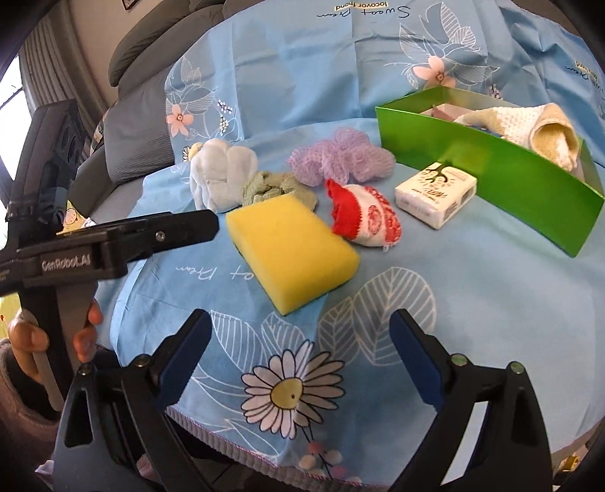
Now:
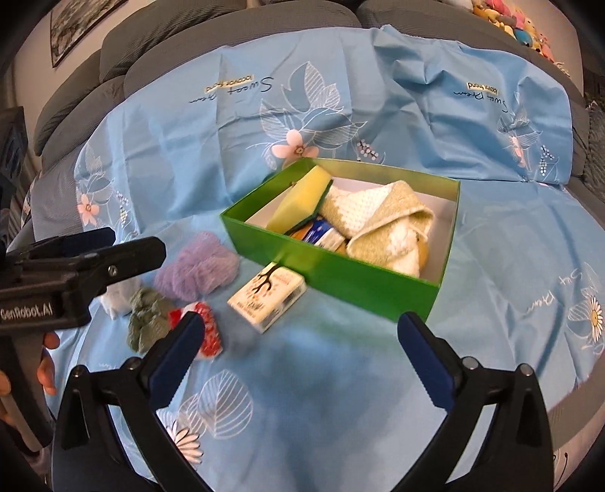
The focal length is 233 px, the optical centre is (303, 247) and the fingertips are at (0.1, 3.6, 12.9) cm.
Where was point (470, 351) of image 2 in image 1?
out of view
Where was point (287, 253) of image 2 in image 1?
[453, 155]
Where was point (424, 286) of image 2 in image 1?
[593, 199]
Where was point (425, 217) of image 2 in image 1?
[572, 145]
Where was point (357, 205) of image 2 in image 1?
[516, 123]
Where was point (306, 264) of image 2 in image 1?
[477, 167]
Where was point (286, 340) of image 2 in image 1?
[467, 236]
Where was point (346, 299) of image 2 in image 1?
[512, 212]
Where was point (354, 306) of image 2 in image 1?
[520, 221]
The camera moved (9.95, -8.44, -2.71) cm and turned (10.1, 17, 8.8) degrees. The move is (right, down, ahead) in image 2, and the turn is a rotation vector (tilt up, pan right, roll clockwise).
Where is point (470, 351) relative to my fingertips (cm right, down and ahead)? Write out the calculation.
Same point in image 1: out of view, so can't triangulate
Estimated depth ≈ 16.5 cm
Right of the camera ≈ 16.1 cm
Down from the camera ≈ 10.0 cm
Offset = (right, down, depth) - fingertips = (16.1, 10.0, 16.5) - (0.1, 3.6, 12.9) = (16.0, 6.4, 3.6) cm
Is that point where the fingertips would close? no
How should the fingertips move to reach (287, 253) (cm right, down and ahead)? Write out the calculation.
Same point in image 1: (453, 155)
Lens distortion: too large to triangulate
Estimated depth ≈ 24.5 cm
Right of the camera = (x - centre x) · depth / focal length = (287 - 303) · 24.5 / 233 = -1.7 cm
Down from the camera = (y - centre y) · depth / focal length = (253 - 247) · 24.5 / 233 = 0.6 cm
Offset = (right, down, depth) - fingertips = (-1.7, 0.6, 24.5) - (0.1, 3.6, 12.9) = (-1.8, -3.0, 11.6) cm
Is that point where the fingertips would close? no
